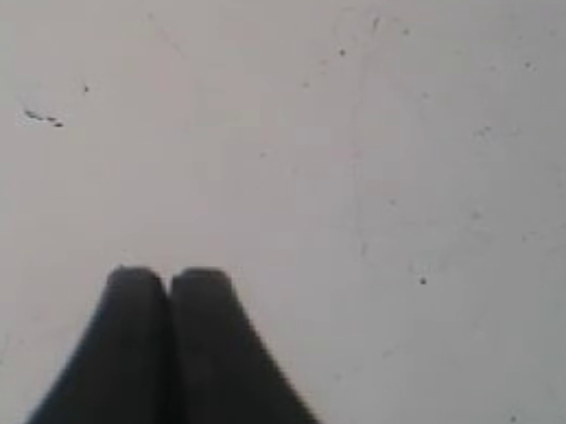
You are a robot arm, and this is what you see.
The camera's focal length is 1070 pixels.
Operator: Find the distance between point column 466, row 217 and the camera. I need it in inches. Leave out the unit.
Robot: 11.4
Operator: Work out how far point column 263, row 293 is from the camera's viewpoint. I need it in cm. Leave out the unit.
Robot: 27.5
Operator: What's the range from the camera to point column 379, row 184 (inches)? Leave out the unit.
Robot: 11.7
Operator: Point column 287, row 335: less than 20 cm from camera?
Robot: no
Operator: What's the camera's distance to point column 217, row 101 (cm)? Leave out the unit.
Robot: 31.9
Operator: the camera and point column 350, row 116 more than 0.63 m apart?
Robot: no
